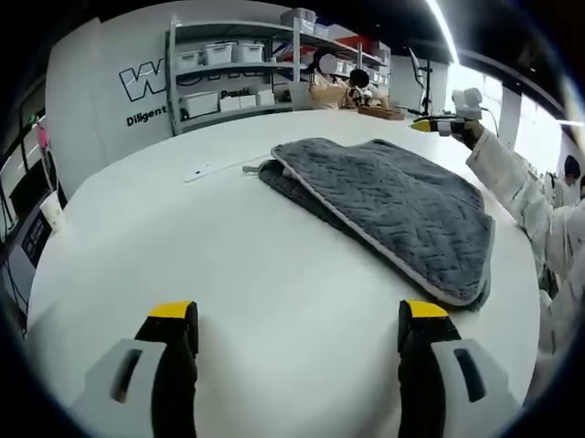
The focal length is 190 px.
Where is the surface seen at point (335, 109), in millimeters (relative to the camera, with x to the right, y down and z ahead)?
(334, -927, 1413)

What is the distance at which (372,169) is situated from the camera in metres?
0.25

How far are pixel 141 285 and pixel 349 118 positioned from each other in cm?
106.7

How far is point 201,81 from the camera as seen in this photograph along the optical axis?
5.848 feet

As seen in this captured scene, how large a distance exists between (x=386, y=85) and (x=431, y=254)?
5.04 metres

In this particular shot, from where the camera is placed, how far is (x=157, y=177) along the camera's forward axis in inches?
12.89

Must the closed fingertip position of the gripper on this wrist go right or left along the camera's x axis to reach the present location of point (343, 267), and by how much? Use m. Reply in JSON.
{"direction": "right", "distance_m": 0.043}

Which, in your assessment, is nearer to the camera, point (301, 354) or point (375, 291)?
point (301, 354)

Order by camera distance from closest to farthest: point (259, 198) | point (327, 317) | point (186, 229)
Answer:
1. point (327, 317)
2. point (186, 229)
3. point (259, 198)

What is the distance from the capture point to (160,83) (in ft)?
4.70

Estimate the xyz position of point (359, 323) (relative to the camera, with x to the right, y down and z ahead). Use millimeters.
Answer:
(45, 73, 117)

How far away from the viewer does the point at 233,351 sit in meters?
0.10

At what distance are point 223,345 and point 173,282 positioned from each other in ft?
0.25

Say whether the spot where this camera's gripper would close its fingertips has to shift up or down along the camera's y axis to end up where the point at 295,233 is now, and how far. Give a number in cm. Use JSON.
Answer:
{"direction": "up", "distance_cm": 3.7}

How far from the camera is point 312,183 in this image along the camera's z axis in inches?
8.47

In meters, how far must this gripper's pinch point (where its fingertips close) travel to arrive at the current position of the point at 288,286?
0.02

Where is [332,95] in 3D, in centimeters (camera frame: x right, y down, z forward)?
(28.9, -99.2, 129.9)

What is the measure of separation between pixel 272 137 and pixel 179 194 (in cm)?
33.2

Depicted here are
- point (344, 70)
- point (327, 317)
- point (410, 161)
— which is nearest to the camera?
point (327, 317)

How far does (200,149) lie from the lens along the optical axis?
46.2 centimetres

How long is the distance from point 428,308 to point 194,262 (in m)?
0.19

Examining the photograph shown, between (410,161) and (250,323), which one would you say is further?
(410,161)

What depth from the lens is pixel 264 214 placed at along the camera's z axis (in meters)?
0.22

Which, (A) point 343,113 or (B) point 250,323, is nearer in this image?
(B) point 250,323

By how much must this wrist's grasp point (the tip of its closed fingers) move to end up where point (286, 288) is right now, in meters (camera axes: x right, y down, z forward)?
(-0.005, 0.003, 0.018)

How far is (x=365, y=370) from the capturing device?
0.09m

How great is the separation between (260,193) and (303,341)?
0.637 feet
